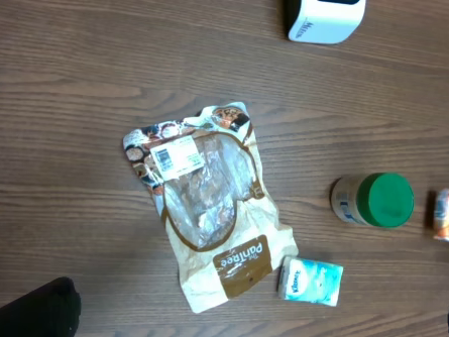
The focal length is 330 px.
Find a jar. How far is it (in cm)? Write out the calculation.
Pixel: (372, 198)
Edge pixels: (331, 200), (413, 200)
Size in pixels = 413 - 331 = 82 px
True size: about 9.9 cm
Distance = focal length * true size / size in pixels = 330 * 9.9 / 82 = 39.8 cm
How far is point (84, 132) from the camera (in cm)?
36.8
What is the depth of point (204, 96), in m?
0.41
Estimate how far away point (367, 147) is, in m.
0.47
